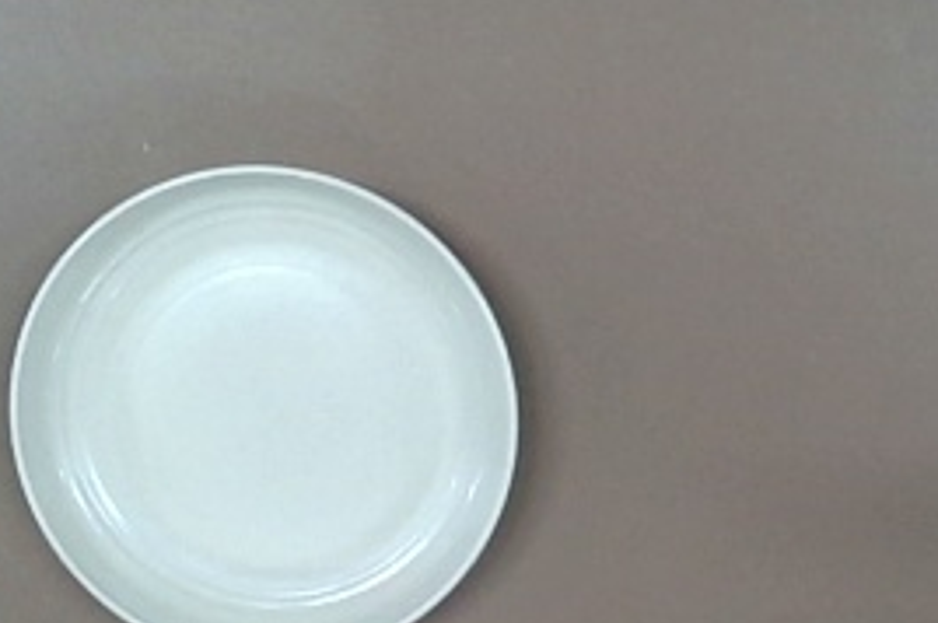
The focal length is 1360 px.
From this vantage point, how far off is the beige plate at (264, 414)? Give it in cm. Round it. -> 55 centimetres.
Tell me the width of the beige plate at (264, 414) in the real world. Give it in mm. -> 201 millimetres.
